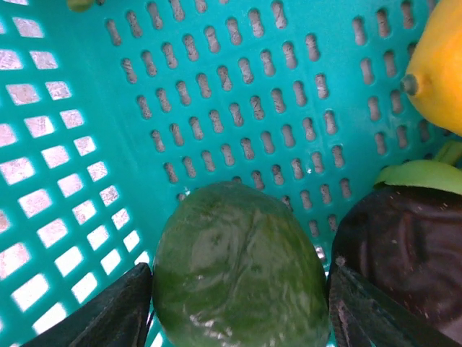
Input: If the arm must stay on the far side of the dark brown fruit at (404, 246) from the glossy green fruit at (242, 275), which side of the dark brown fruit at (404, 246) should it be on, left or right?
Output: right
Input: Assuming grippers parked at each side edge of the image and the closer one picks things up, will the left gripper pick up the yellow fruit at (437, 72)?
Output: no
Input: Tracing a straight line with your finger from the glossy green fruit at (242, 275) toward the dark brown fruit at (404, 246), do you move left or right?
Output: right
